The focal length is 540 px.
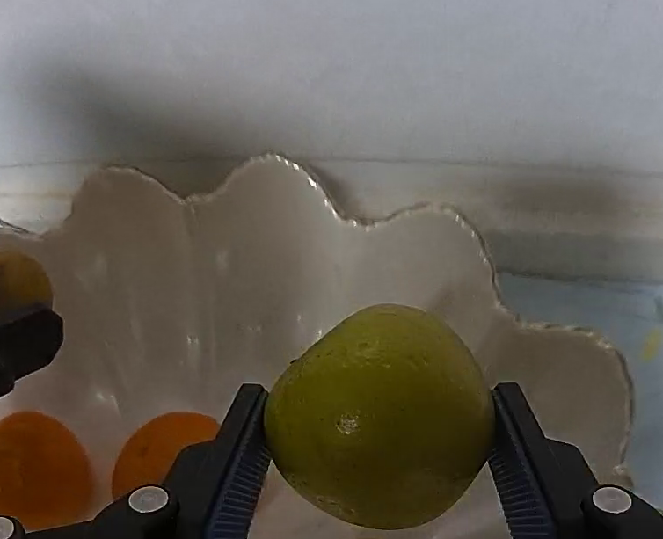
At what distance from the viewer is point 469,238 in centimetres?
15.7

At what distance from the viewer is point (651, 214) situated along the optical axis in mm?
183

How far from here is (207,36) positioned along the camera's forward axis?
0.155 m

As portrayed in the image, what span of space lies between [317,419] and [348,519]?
0.024 m

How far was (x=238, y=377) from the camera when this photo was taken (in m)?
0.199

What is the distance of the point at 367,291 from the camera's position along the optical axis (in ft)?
0.577

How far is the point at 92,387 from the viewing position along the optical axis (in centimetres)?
19.4

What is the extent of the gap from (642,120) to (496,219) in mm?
65

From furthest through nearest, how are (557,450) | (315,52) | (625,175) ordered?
(625,175) → (315,52) → (557,450)

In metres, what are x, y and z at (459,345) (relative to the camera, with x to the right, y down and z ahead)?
(0.025, 0.015, 0.104)

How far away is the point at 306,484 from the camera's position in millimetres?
102

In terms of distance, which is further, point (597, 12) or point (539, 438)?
point (597, 12)

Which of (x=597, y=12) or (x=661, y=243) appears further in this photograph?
(x=661, y=243)

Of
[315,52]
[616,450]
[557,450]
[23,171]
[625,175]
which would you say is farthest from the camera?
[23,171]

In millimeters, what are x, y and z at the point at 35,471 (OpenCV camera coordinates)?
(-102, 69, 157)

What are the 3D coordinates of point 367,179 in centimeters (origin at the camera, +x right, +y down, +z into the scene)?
(1.3, -3.3, 19.6)

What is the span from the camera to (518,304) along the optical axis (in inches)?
8.17

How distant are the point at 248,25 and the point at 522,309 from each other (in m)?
0.147

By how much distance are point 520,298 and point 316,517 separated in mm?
116

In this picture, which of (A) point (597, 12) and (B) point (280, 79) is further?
(B) point (280, 79)

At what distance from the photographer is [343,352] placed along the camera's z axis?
0.335 feet

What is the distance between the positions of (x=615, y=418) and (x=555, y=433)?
0.72 inches

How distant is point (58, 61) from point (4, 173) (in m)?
0.084
